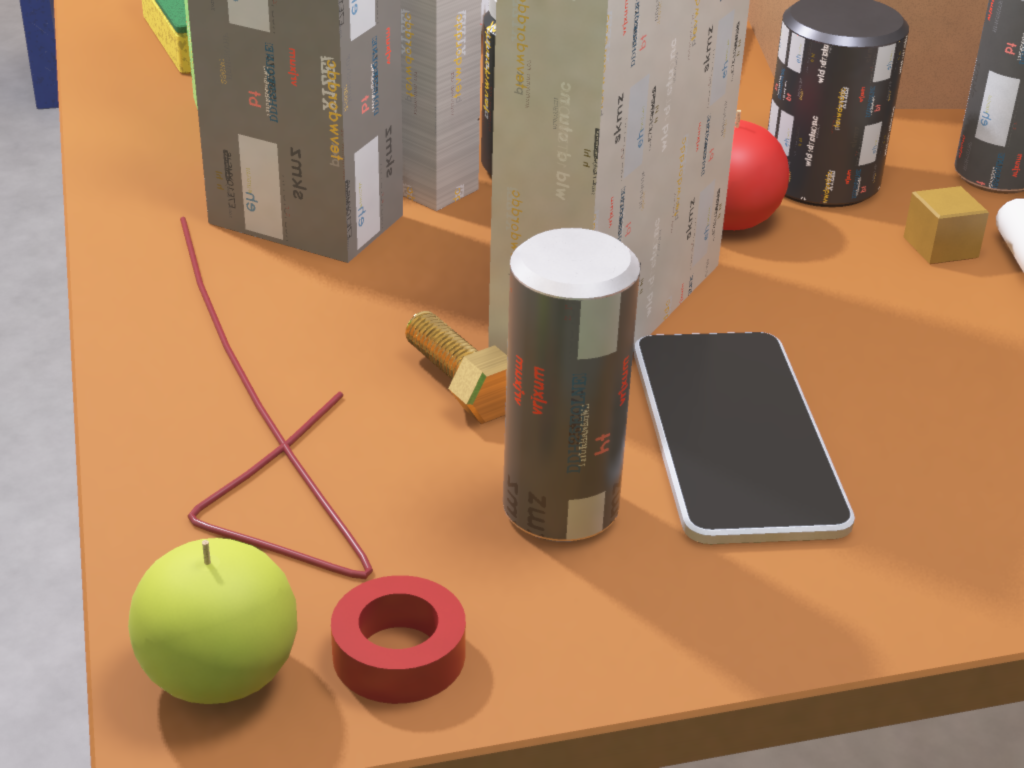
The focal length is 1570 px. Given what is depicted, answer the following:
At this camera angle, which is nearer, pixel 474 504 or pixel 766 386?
pixel 474 504

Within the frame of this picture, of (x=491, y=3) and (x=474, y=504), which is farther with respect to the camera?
(x=491, y=3)

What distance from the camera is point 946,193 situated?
91.3 centimetres

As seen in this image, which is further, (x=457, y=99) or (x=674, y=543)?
(x=457, y=99)

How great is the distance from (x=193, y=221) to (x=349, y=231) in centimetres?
10.7

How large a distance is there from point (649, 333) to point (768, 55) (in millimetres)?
384

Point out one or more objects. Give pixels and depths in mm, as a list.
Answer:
- can (836, 97): 917 mm

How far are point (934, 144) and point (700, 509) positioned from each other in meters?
0.440

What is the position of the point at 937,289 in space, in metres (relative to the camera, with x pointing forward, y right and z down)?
(0.886, 0.240, -0.053)

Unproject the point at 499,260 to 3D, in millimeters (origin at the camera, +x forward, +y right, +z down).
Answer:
(765, -6, -60)

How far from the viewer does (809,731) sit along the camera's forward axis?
2.102ft

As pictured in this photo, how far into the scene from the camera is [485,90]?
95.0cm

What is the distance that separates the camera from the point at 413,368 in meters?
0.807

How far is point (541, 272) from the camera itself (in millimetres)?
628

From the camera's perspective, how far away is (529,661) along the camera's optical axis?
25.09 inches

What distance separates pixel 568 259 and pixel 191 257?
1.056ft

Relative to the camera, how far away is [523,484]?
68.4 centimetres

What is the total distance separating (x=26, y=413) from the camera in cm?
229.4
